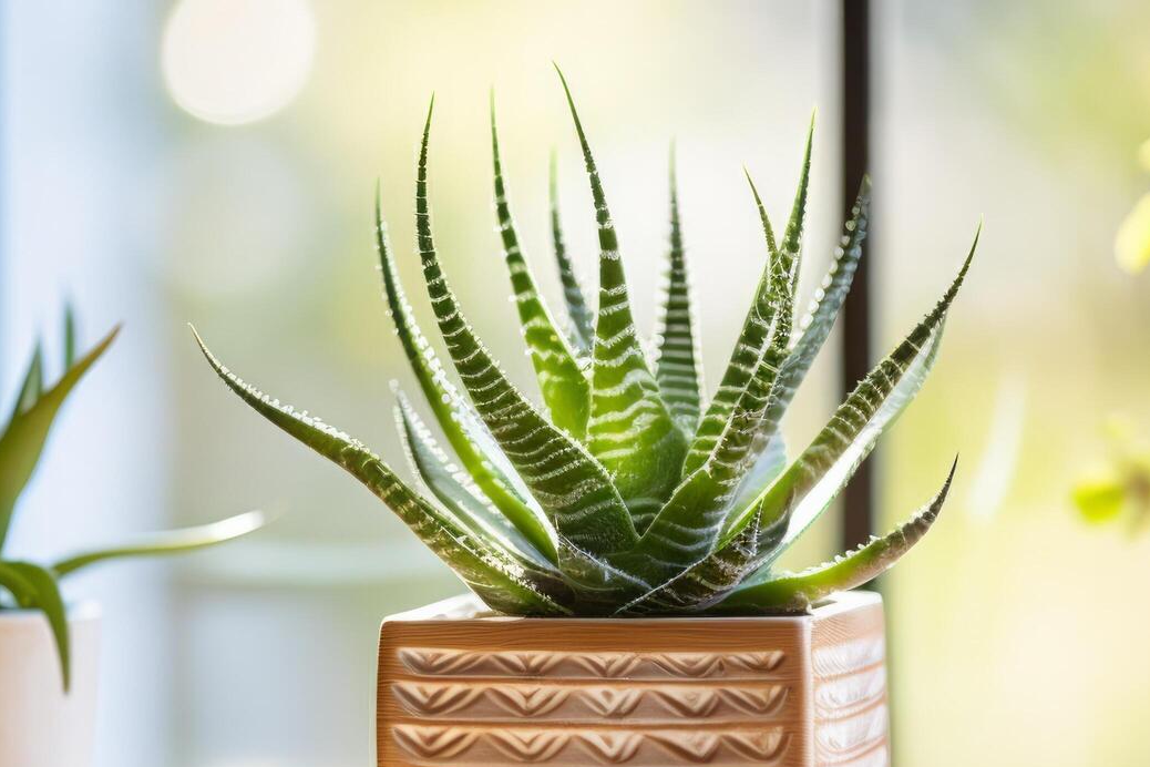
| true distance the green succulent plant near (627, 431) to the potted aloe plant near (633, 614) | 1.7 in |
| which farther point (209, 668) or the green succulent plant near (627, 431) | point (209, 668) |
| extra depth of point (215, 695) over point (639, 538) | 12.4 in |
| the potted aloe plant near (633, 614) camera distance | 27.7 in |
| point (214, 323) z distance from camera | 39.1 in |
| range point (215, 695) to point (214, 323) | 5.0 in |
